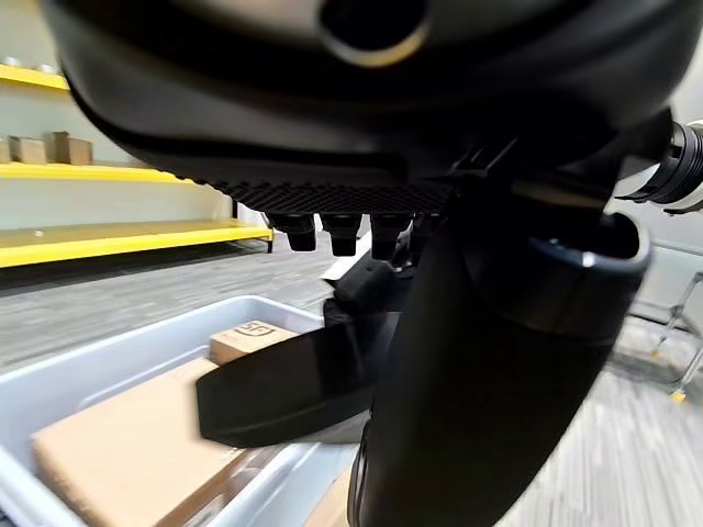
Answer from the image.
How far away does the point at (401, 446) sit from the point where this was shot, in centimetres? 7.4 centimetres.
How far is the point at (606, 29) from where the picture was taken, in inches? 1.6 inches.
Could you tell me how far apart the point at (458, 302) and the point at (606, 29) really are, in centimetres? 4.2 centimetres.
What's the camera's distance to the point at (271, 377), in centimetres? 17.4 centimetres.
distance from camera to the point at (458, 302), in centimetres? 5.9 centimetres.
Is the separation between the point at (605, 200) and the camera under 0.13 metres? Yes.
